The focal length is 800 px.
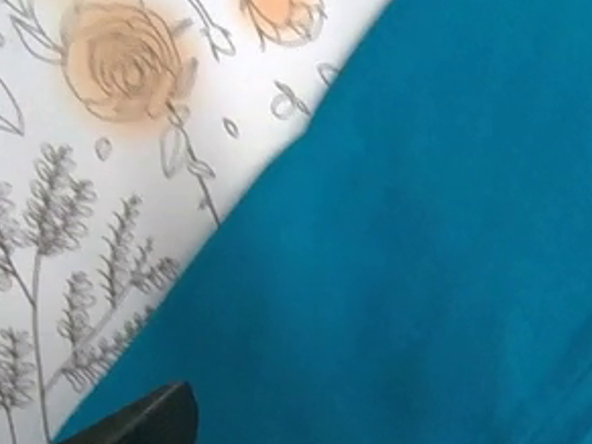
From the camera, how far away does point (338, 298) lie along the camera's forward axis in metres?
0.194

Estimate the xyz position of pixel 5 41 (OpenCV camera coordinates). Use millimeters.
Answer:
(-65, -40, 196)

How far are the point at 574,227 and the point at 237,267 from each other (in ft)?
0.277

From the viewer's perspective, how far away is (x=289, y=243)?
0.639 feet

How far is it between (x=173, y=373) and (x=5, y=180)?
5.9 cm

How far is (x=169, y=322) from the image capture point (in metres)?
0.194

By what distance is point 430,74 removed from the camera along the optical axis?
19.6 centimetres

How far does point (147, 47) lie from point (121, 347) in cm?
7.0

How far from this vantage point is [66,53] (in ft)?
0.644

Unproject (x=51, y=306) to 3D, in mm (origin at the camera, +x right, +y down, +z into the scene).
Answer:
(-57, 20, 196)

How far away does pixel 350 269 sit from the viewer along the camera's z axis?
0.195m

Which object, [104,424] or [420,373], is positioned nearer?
[104,424]

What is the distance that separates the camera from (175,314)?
0.636 feet

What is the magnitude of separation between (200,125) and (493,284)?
81 millimetres

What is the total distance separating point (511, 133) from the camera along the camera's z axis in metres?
0.196

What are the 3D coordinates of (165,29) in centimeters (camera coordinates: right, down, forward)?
(-3.0, -4.4, 19.7)

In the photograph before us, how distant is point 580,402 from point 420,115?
0.274 feet

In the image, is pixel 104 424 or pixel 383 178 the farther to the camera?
pixel 383 178

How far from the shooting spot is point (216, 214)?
19.7cm

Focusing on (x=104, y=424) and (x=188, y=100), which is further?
(x=188, y=100)

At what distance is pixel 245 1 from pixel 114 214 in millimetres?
59
